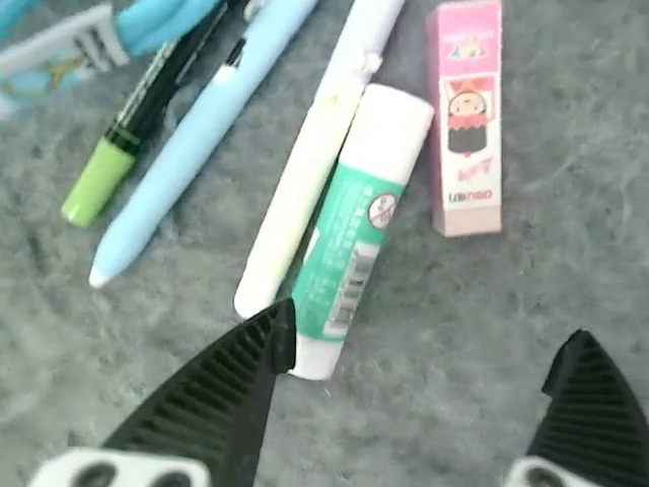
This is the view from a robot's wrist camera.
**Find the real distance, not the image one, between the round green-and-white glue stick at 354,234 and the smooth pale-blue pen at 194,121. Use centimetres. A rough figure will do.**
The actual distance between the round green-and-white glue stick at 354,234 and the smooth pale-blue pen at 194,121 is close to 6 centimetres.

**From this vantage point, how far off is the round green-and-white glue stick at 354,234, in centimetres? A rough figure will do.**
The round green-and-white glue stick at 354,234 has a depth from the camera of 13 centimetres.

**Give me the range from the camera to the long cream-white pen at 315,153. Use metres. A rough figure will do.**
The camera is separated from the long cream-white pen at 315,153 by 0.13 metres.

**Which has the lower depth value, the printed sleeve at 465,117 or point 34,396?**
The nearer to the camera, of the printed sleeve at 465,117 and point 34,396, is the printed sleeve at 465,117.

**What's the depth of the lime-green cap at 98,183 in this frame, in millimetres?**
The z-distance from the camera to the lime-green cap at 98,183 is 137 millimetres.

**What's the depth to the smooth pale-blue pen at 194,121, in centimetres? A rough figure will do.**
The range from the camera to the smooth pale-blue pen at 194,121 is 13 centimetres.

